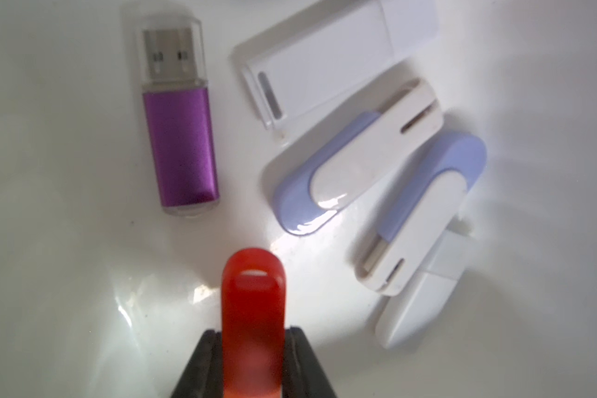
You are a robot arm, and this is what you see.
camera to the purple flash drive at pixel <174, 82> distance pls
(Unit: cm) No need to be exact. 8
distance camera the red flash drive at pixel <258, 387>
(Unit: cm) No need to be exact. 8
